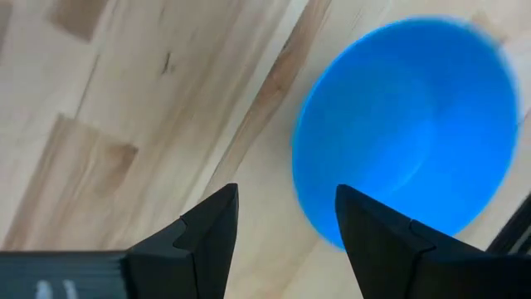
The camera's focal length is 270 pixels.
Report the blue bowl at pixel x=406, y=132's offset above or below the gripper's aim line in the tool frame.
Up: 0.6 centimeters
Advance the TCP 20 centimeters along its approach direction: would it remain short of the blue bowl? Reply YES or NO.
NO
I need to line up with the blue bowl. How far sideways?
Right: 8.3 centimeters
